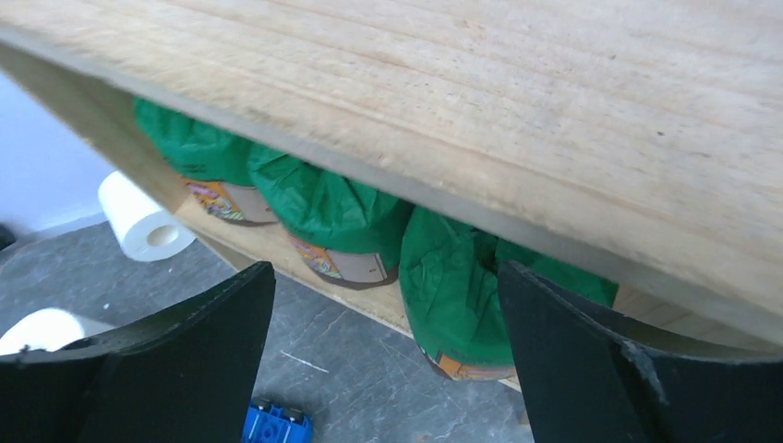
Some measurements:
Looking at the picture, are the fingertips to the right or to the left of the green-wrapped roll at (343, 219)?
right
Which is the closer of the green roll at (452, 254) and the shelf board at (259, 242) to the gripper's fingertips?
the green roll
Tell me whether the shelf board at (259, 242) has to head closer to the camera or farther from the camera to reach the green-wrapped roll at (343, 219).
closer
